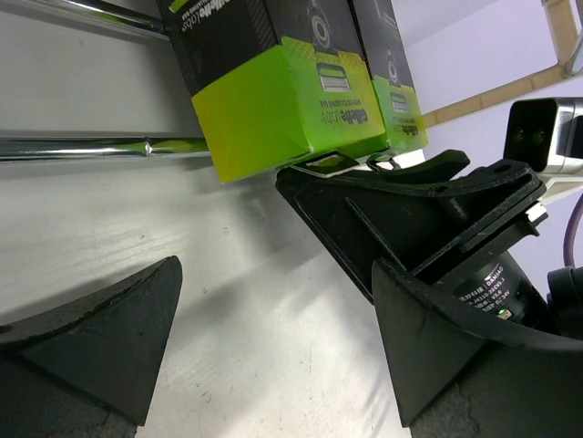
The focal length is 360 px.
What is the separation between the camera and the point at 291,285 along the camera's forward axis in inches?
9.88

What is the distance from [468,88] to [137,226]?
0.606 metres

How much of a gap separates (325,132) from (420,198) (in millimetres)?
60

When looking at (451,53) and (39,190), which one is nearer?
(39,190)

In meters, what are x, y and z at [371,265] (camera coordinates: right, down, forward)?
(0.042, 0.021, 0.183)

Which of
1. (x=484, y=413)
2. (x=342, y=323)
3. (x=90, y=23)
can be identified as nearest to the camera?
(x=484, y=413)

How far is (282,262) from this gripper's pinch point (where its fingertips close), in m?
0.099

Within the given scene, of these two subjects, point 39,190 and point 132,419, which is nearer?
point 132,419

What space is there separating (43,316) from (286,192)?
0.392 ft

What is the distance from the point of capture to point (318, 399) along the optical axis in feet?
0.814

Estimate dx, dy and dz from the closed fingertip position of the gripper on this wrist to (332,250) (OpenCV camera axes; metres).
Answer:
(0.027, -0.003, 0.035)

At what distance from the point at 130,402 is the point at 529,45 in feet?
2.213

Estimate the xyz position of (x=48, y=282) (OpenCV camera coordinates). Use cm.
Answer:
(-9.1, 2.2, 13.4)

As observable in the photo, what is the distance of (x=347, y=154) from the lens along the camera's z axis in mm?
215

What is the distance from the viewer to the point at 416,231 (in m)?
0.180

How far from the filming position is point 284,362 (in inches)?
9.01

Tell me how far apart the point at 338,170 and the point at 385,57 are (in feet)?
0.401

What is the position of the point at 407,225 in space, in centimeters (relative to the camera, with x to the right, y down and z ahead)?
(5.9, 0.1, 18.0)

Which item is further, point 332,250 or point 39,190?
point 332,250

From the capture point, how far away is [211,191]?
21.0 cm

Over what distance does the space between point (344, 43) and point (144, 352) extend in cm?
17.9

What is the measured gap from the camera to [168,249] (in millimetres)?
179

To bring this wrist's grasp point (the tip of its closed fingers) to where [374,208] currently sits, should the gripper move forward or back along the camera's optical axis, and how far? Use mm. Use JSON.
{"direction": "forward", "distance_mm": 31}

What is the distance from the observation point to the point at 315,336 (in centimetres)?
26.0

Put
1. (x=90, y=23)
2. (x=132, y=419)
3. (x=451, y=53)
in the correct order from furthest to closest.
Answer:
(x=451, y=53), (x=90, y=23), (x=132, y=419)

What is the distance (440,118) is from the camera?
1.036 ft

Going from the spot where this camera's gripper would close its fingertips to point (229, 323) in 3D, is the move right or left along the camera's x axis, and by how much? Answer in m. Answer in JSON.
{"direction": "left", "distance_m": 0.029}
